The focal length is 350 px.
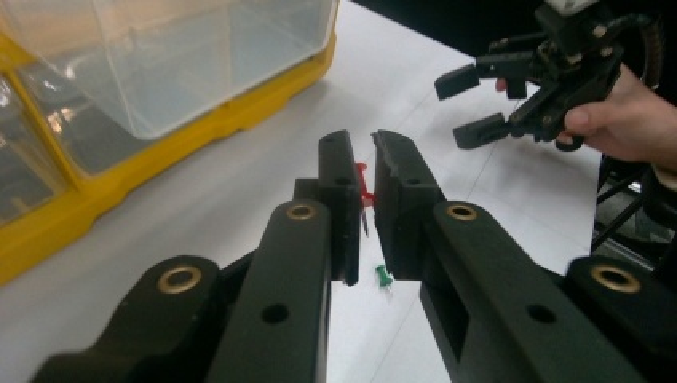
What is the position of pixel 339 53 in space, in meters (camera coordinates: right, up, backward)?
(0.001, 0.173, -0.432)

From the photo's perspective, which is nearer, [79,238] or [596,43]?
[79,238]

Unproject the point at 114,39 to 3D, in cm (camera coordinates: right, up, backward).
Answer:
(-6.4, 4.4, -9.8)

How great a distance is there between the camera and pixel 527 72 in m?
0.31

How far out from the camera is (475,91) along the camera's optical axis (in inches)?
17.23

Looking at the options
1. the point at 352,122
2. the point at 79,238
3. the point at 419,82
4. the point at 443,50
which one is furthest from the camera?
the point at 443,50

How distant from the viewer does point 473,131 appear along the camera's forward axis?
11.25 inches

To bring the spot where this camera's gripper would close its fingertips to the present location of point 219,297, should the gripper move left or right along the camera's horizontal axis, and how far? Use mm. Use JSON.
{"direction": "left", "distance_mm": 26}

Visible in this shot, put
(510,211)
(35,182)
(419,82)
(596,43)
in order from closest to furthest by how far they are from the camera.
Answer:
(35,182)
(596,43)
(510,211)
(419,82)

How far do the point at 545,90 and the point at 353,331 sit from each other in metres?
0.24

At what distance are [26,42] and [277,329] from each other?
0.504 ft

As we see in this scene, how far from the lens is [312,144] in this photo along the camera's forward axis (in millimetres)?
314

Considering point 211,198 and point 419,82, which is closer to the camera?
point 211,198

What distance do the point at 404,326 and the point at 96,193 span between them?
0.685ft

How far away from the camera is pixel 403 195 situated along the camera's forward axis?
0.08 m

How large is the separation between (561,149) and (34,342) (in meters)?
0.45

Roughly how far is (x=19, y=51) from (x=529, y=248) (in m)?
0.34

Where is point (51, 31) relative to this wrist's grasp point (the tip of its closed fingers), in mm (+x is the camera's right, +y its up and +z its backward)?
(-98, 48, -4)

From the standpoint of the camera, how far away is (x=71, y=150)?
19.0 centimetres

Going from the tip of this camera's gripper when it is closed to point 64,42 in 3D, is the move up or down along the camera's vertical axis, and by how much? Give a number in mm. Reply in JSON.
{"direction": "up", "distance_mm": 44}

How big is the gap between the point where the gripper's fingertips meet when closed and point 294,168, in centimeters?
18.9

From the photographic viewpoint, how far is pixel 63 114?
173 millimetres

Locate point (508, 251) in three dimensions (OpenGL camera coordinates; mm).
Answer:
(32, -11, -64)

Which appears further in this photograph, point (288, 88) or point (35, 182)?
point (288, 88)

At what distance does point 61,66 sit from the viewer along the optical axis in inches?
4.80

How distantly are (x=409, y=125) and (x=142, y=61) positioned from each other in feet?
0.95

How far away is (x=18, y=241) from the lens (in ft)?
0.61
